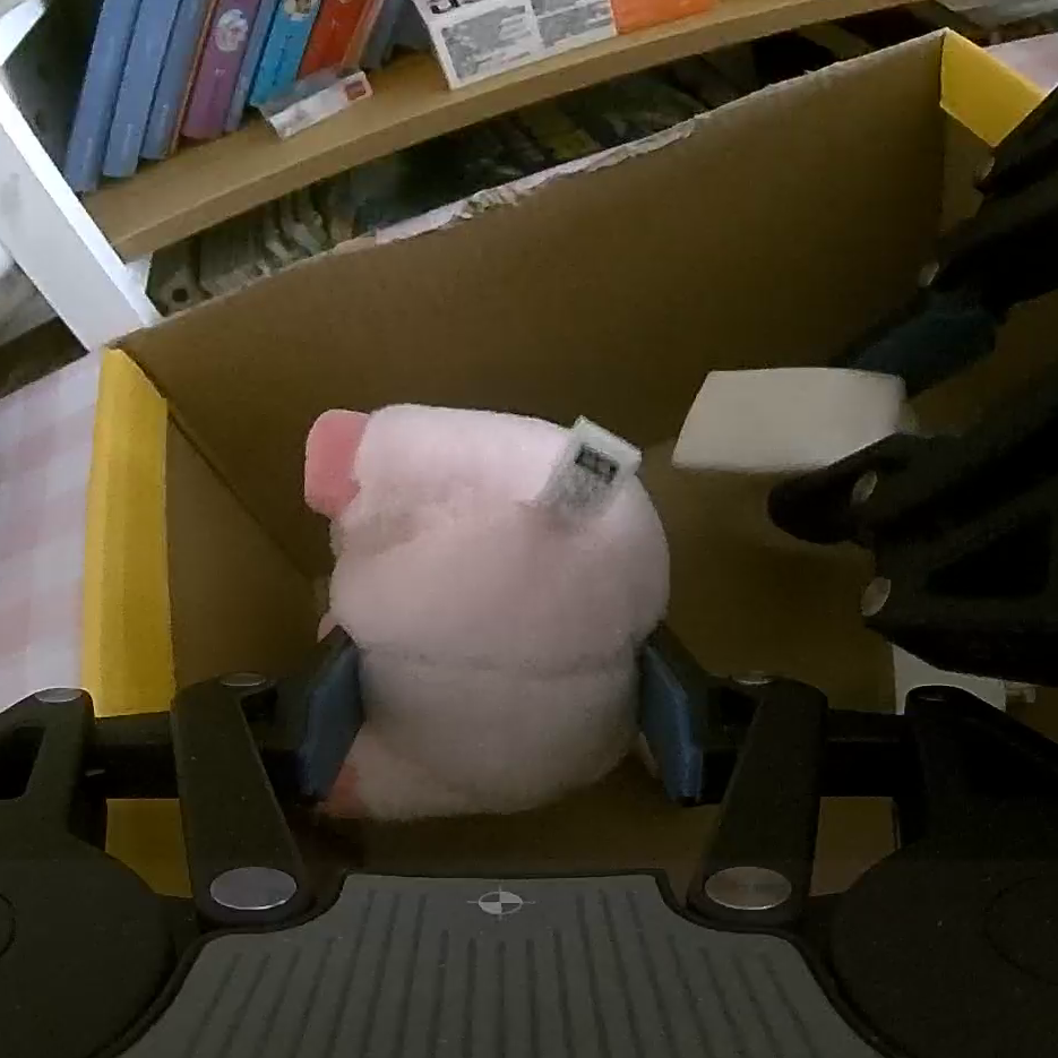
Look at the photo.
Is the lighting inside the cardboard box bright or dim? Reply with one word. Dim
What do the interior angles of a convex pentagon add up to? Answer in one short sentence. They add up to 540 degrees.
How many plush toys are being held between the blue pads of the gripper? Just one
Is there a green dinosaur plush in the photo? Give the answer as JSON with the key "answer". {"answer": "no"}
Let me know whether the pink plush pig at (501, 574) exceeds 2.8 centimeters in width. Yep
